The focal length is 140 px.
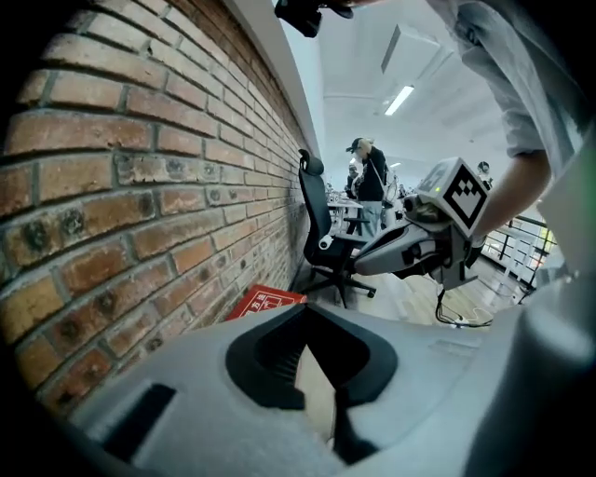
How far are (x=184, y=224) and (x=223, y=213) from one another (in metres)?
0.130

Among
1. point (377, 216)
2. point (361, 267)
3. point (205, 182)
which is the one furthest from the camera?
point (377, 216)

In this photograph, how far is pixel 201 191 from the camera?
27.9 cm

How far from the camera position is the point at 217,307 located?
340 mm

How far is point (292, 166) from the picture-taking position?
102.7cm

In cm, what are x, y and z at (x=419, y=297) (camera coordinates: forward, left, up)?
(103.1, -113.3, -59.3)

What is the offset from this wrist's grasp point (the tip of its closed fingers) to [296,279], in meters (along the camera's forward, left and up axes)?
(1.300, 0.046, -0.408)

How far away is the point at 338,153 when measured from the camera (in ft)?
12.194

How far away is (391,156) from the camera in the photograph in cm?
345.8

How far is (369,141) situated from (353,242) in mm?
1314

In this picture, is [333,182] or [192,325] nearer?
[192,325]

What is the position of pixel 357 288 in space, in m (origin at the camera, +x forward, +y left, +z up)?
(1.262, -0.552, -0.515)

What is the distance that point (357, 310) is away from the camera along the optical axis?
1.000 m

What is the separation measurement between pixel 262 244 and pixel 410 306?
4.307 feet

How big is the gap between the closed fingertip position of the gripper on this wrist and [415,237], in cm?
13.6

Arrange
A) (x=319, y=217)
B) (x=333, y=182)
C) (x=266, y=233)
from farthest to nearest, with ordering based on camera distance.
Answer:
(x=333, y=182) → (x=319, y=217) → (x=266, y=233)

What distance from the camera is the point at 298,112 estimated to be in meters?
0.814

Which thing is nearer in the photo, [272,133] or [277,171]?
[272,133]

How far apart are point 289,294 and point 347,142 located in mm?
4315

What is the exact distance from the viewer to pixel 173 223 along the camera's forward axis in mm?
216

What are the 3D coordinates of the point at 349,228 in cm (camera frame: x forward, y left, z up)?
(128.7, -46.8, 6.4)

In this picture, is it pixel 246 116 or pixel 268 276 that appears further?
pixel 268 276

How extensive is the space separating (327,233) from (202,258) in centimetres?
103.4

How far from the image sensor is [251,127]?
43.1cm

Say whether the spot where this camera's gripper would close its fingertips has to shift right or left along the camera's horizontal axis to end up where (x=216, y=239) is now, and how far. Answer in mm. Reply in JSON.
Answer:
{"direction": "left", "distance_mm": 232}

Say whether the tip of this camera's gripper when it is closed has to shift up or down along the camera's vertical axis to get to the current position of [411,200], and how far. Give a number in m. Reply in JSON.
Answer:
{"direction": "up", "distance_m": 0.101}

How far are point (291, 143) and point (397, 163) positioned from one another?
4374 mm
